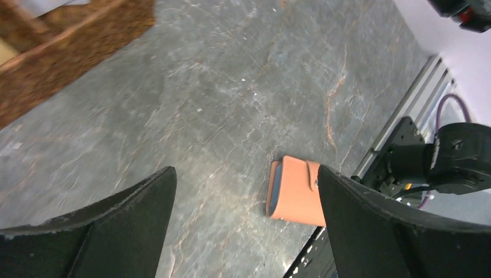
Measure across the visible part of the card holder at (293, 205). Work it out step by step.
Real span: about 7.7 cm
Opposite edges: (295, 221), (302, 160)
Span in the image = sqrt((302 - 295)^2 + (221 - 160)^2) = 61 px
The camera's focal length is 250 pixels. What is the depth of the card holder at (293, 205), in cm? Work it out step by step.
Depth = focal length * real span / span in the image = 250 * 7.7 / 61 = 31.6 cm
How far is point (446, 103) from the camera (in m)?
0.54
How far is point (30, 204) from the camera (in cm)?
21.3
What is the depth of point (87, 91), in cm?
24.1
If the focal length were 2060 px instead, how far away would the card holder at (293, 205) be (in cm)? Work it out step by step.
Depth = focal length * real span / span in the image = 2060 * 7.7 / 61 = 260.0 cm
